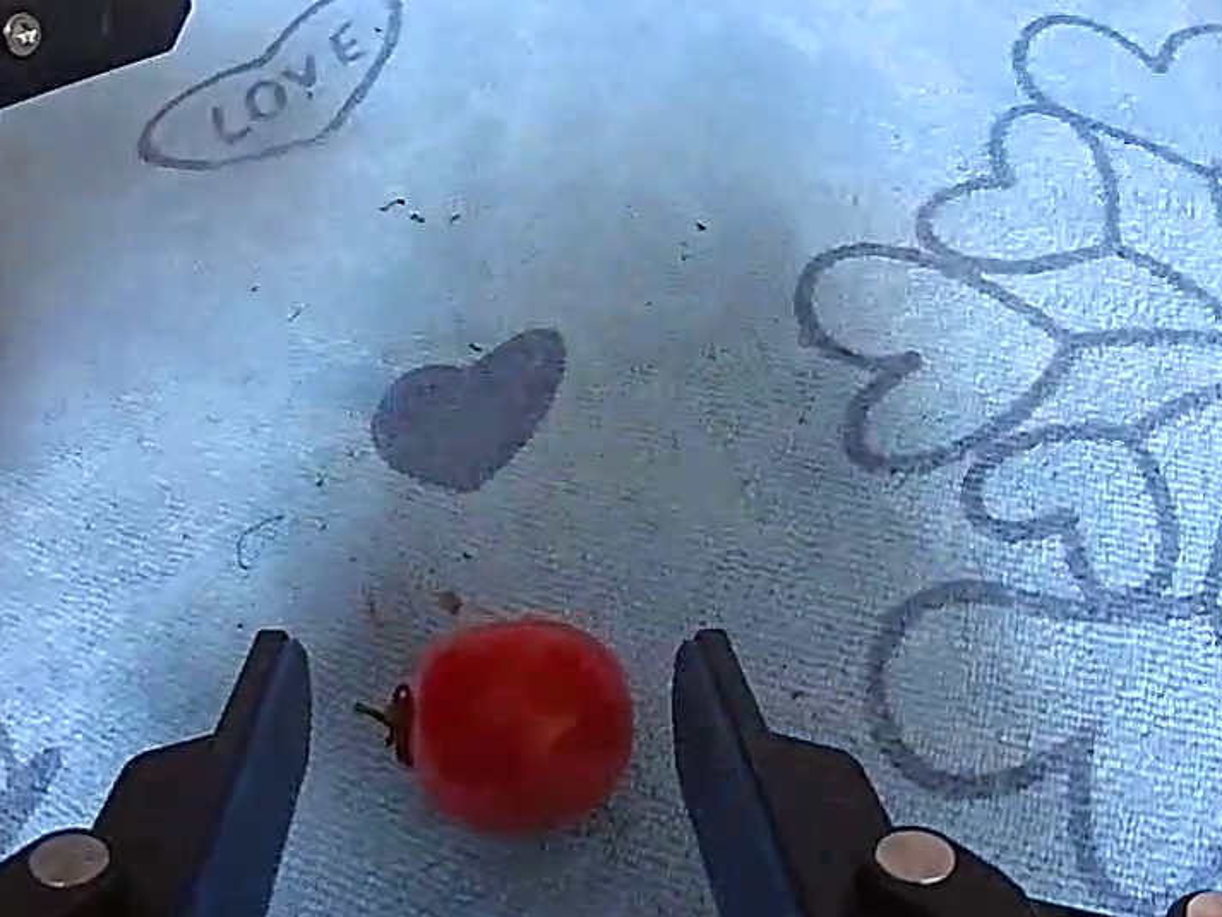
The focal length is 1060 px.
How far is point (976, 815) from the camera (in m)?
0.120
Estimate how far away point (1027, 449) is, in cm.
15.3
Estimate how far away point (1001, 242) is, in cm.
18.1
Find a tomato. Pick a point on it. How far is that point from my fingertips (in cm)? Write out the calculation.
Where the fingertips would meet: at (491, 687), depth ≈ 12.9 cm
Tomato: at (516, 724), depth ≈ 12.3 cm
Forward = object depth - fingertip depth = 12.3 - 12.9 = -0.6 cm
Right of the fingertips ≈ 0.3 cm
Down from the fingertips ≈ 0.3 cm
Straight-line distance = sqrt(forward^2 + right^2 + down^2) = sqrt((-0.6)^2 + 0.3^2 + 0.3^2) = 0.7 cm
